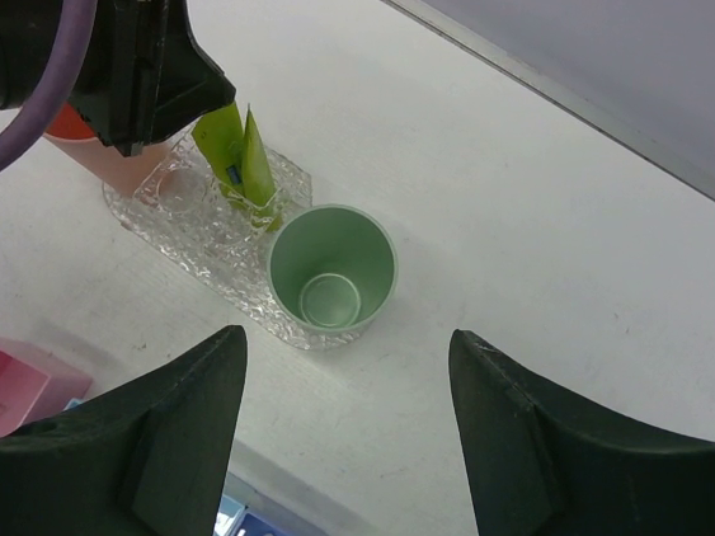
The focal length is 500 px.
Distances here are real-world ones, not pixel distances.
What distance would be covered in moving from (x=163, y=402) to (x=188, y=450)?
0.66 inches

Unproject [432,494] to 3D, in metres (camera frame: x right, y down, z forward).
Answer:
(0.064, 0.194, 0.423)

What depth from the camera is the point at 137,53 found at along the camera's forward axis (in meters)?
0.23

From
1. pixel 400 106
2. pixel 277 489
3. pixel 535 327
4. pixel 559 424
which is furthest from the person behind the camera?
pixel 400 106

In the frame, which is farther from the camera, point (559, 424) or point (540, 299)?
point (540, 299)

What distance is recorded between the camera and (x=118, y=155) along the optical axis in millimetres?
371

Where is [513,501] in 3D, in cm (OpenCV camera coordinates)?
(2.9, 4.3, 9.1)

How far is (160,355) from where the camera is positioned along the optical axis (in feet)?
1.43

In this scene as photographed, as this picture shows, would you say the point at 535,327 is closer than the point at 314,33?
Yes

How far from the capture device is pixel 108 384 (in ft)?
1.40

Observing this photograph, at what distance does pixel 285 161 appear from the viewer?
19.07 inches

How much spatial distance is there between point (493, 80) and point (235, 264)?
1.082 feet

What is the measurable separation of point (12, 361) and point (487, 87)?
0.52 meters

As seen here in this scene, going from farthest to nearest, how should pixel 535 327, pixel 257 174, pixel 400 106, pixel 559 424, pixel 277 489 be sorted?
pixel 400 106 → pixel 535 327 → pixel 277 489 → pixel 257 174 → pixel 559 424

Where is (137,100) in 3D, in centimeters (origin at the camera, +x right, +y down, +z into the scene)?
(-10.8, -8.2, 24.5)

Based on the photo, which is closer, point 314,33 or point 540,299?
point 540,299

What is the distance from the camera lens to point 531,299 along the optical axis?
1.554 ft

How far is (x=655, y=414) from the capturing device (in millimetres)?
455

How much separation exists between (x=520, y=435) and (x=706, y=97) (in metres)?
0.53

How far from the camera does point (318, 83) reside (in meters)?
0.52

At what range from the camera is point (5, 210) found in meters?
0.46

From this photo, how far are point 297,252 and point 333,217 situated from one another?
4.7 centimetres

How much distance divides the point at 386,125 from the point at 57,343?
0.37m
